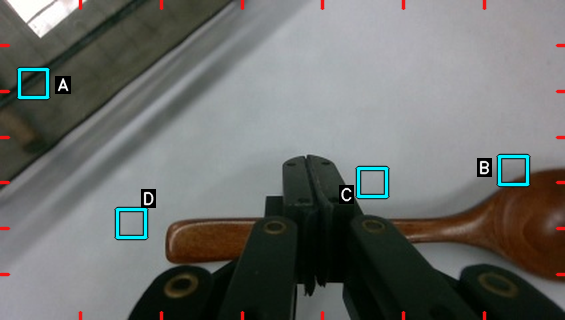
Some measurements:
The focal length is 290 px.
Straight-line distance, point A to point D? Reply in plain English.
Approximately 5.5 cm.

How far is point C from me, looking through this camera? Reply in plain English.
Point C sits about 11.6 cm away.

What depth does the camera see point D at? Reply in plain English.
Depth: 11.0 cm.

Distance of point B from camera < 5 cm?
No.

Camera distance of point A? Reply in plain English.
8.7 cm or so.

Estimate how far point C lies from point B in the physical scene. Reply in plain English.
Around 5.9 cm, point to point.

